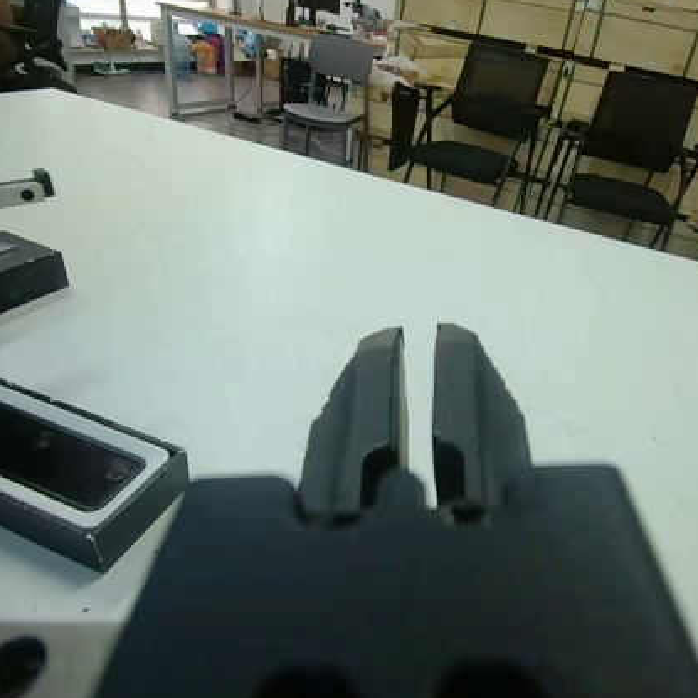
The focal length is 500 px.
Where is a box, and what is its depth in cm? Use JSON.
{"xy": [91, 539], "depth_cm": 17.7}
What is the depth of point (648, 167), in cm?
240.4
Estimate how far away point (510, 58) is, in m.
2.487
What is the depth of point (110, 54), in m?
3.751
